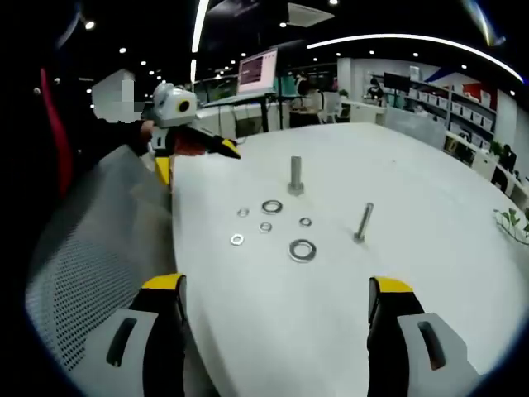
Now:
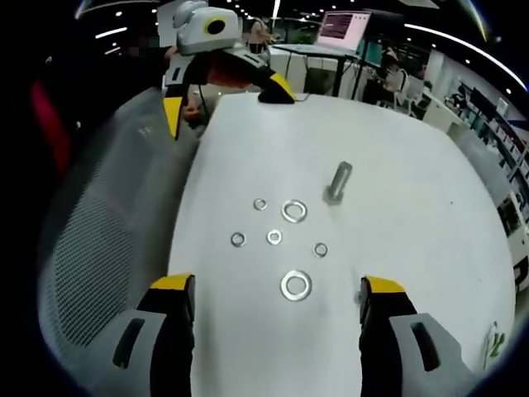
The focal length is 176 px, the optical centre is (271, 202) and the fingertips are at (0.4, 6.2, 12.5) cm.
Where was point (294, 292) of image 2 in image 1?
[302, 255]
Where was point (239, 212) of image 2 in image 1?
[228, 222]
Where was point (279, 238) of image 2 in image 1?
[269, 226]
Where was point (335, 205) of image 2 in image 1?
[301, 194]
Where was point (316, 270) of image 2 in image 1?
[311, 235]
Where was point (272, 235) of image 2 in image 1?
[262, 226]
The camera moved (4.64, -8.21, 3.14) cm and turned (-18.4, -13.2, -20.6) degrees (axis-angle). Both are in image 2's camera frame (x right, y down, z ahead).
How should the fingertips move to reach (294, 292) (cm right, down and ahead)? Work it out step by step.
Same point in image 1: (302, 255)
Lens distortion: too large to triangulate
Depth ≈ 17.7 cm
Right of the camera ≈ 2.6 cm
Down from the camera ≈ 10.1 cm
Offset = (right, down, depth) - fingertips = (2.6, 10.1, 17.7) - (0.4, 6.2, 12.5) = (2.2, 3.9, 5.2) cm
Between the fingers? no
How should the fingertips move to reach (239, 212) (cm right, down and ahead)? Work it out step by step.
Same point in image 1: (228, 222)
Lens distortion: small
With the camera's turn undone = (228, 222) rotated by (18.4, 13.2, 20.6) degrees = (274, 157)
Parallax in y = 157 - 212 = -55 px
Pixels from centre = 157 - 202 = -45 px
Depth = (focal length × move down - pixels from centre × move ahead) / parallax = (176 × (-8.21) - (-45) × 3.14) / (-55) = (-1444.96 - (-141.3)) / (-55) = -1303.66 / (-55) = 23.7 cm
Right of the camera = (x - centre x) × depth / focal length = (239 - 271) × 23.7 / 176 = -4.3 cm
Down from the camera = (y - centre y) × depth / focal length = (212 - 202) × 23.7 / 176 = 1.3 cm
Offset = (right, down, depth) - fingertips = (-4.3, 1.3, 23.7) - (0.4, 6.2, 12.5) = (-4.7, -4.9, 11.2) cm
Between the fingers? no
